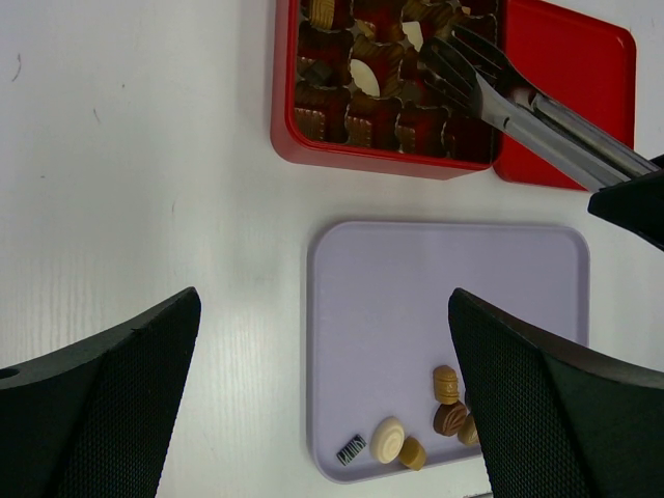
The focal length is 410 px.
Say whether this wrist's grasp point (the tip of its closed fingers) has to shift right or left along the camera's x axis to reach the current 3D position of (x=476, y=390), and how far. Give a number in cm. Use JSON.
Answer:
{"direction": "right", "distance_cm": 4.7}

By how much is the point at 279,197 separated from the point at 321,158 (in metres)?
0.05

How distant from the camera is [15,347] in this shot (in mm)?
270

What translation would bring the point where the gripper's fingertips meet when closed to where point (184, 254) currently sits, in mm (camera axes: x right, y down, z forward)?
(-108, -16, 156)

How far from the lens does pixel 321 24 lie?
30.7 centimetres

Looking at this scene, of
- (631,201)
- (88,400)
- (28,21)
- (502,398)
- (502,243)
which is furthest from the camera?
(502,243)

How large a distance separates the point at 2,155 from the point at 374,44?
27.4 cm

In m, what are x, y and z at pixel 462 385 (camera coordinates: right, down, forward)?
(0.123, 0.128, 0.386)

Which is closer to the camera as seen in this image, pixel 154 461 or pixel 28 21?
pixel 154 461

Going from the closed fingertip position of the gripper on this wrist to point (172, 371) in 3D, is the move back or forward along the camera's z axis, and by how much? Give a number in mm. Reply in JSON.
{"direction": "back", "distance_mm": 27}

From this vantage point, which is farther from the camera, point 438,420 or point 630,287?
point 630,287

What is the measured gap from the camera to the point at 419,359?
1.220ft

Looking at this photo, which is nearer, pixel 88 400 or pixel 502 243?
pixel 88 400

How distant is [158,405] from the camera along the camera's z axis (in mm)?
113

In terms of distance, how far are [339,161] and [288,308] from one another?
12.5cm

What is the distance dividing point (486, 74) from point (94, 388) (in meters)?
0.28

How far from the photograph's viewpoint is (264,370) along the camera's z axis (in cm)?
32.6

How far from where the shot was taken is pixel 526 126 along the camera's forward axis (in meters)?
0.26

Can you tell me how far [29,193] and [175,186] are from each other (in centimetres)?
9.4

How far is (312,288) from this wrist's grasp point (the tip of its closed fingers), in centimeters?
18.9

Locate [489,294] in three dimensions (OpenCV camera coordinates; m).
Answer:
(0.153, 0.042, 0.398)

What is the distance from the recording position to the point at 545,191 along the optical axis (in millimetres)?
423

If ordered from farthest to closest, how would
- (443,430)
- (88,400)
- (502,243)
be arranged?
(502,243) → (443,430) → (88,400)

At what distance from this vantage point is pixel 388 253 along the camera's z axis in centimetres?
36.1

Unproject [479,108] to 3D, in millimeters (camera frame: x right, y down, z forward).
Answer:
(101, -98, 278)

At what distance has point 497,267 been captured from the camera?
0.40 m

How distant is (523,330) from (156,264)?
10.46 inches
